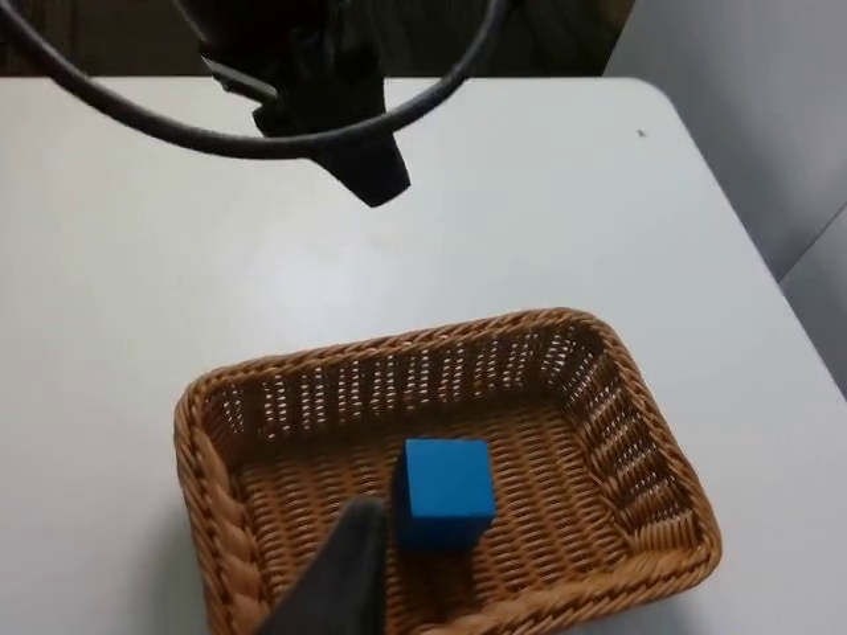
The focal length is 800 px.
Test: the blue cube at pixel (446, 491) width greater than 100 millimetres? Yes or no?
no
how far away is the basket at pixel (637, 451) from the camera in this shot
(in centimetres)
53.9 centimetres
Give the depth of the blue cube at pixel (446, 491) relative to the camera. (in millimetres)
469 millimetres
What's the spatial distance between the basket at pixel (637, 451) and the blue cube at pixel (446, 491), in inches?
5.8 inches
